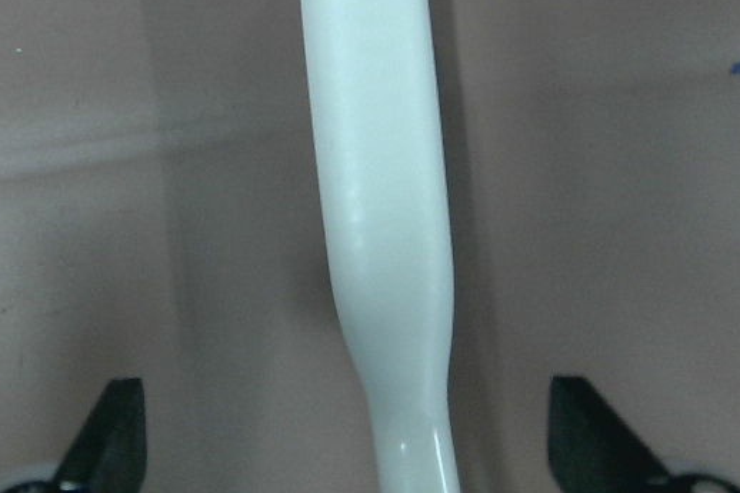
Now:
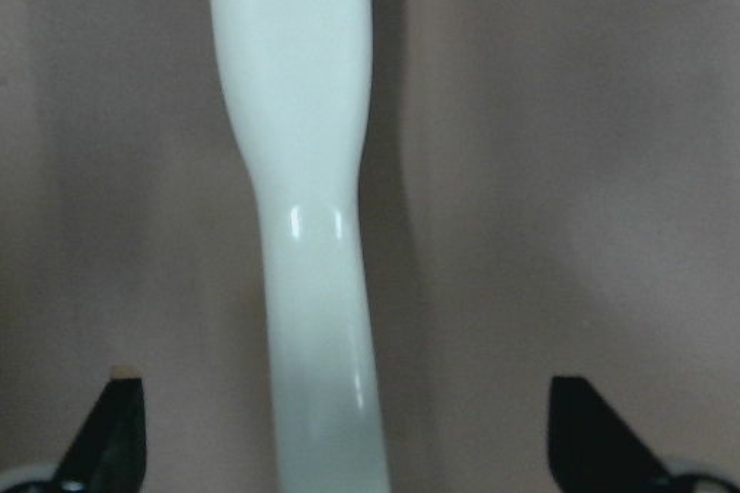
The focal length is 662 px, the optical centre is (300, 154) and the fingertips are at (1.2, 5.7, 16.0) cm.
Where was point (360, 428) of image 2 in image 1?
out of view
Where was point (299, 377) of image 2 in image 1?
out of view
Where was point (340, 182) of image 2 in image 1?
[434, 399]
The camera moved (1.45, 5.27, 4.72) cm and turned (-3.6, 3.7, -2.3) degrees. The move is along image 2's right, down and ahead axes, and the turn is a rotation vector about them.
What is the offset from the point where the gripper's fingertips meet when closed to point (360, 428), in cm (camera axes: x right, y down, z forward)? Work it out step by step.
Same point in image 1: out of view, so can't triangulate
Depth: about 15.5 cm
Right of the camera = (x - centre x) * depth / focal length = (360 - 300) * 15.5 / 662 = 1.4 cm
Down from the camera = (y - centre y) * depth / focal length = (428 - 154) * 15.5 / 662 = 6.4 cm
Offset = (right, down, depth) - fingertips = (1.4, 6.4, 15.5) - (1.2, 5.7, 16.0) = (0.2, 0.7, -0.5) cm
Would the fingertips close on that exact spot? yes
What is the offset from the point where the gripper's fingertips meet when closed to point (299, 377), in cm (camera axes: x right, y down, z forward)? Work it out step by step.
Same point in image 1: out of view, so can't triangulate
Depth: about 15.4 cm
Right of the camera = (x - centre x) * depth / focal length = (299 - 300) * 15.4 / 662 = 0.0 cm
Down from the camera = (y - centre y) * depth / focal length = (377 - 154) * 15.4 / 662 = 5.2 cm
Offset = (right, down, depth) - fingertips = (0.0, 5.2, 15.4) - (1.2, 5.7, 16.0) = (-1.2, -0.5, -0.6) cm
Would the fingertips close on that exact spot? yes
